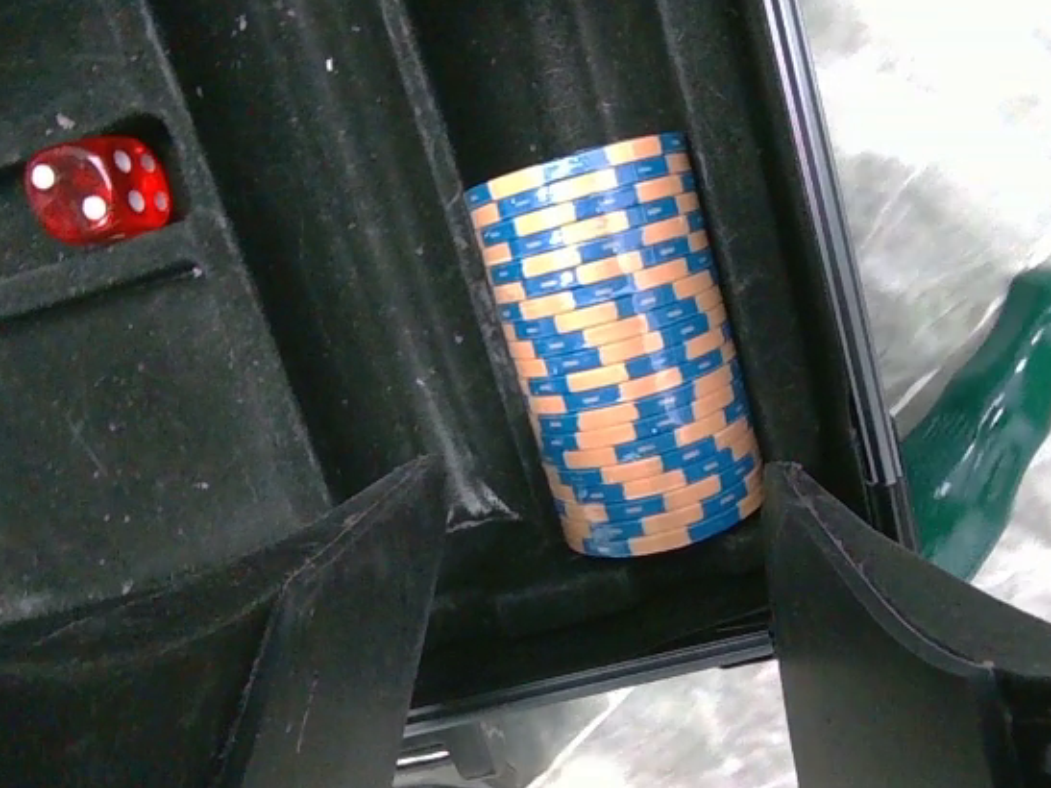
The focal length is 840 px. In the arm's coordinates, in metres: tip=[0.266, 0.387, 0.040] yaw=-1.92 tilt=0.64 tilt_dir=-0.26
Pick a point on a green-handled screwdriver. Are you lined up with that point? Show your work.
Green-handled screwdriver: pixel (973, 443)
Spot straight below the gripper: (597, 477)
Error right in the image ≈ 0.070 m
Error up in the image ≈ 0.003 m
Image right, in the arm's axes = (cos(yaw), sin(yaw)) = (cos(-1.92), sin(-1.92)) = (-0.342, -0.940)
Image up, in the arm's axes = (-sin(yaw), cos(yaw)) = (0.940, -0.342)
Move = error right × image right + error up × image up = 0.070 × (-0.342, -0.940) + 0.003 × (0.940, -0.342) = (-0.021, -0.067) m
Target = tip + move = (0.266, 0.387) + (-0.021, -0.067) = (0.245, 0.320) m
Length of the move = √((-0.021)² + (-0.067)²) = 0.070 m
Lined up (within 0.02 m)? 0.070 ≥ 0.02, so no
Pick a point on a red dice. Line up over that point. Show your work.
Red dice: pixel (97, 179)
Spot straight below the gripper: (597, 477)
Error right in the image ≈ -0.097 m
Error up in the image ≈ 0.052 m
Image right, in the arm's axes = (cos(yaw), sin(yaw)) = (cos(-1.92), sin(-1.92)) = (-0.342, -0.940)
Image up, in the arm's axes = (-sin(yaw), cos(yaw)) = (0.940, -0.342)
Move = error right × image right + error up × image up = -0.097 × (-0.342, -0.940) + 0.052 × (0.940, -0.342) = (0.082, 0.073) m
Target = tip + move = (0.266, 0.387) + (0.082, 0.073) = (0.348, 0.460) m
Length of the move = √(0.082² + 0.073²) = 0.110 m
Lined up before the move (within 0.02 m)? 0.110 ≥ 0.02, so no
